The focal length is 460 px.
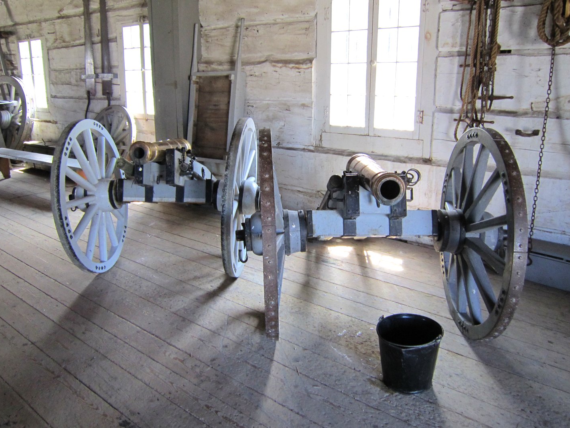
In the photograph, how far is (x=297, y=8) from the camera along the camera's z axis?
3.88 meters

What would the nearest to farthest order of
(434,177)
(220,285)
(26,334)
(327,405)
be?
(327,405) → (26,334) → (220,285) → (434,177)

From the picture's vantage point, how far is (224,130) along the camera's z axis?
4522 mm

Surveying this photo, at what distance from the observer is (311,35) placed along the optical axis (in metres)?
3.87

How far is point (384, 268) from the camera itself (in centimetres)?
319

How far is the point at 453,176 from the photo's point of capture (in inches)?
103

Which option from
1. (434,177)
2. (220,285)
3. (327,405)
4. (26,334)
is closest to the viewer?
(327,405)

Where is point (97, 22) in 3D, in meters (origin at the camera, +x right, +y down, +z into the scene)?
(-2.42, -2.47, 5.93)

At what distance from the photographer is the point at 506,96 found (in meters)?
3.08

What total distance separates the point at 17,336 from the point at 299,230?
1.55 metres

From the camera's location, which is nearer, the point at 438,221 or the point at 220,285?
the point at 438,221

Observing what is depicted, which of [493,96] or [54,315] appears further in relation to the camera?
[493,96]

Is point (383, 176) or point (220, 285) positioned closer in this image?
point (383, 176)

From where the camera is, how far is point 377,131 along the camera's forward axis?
369 centimetres

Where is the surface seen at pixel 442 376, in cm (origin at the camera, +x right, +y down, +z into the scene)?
(68, 70, 203)

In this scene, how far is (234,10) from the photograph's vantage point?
4.30 m

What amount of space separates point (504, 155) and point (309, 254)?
180 centimetres

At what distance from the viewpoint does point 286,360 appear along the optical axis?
7.07 feet

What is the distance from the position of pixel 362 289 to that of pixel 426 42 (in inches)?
71.6

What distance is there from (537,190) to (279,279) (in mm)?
1756

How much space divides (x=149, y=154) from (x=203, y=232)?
1261mm

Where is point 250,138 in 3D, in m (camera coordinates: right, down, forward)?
(-0.23, -0.49, 2.99)

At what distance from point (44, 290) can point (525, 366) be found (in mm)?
2695
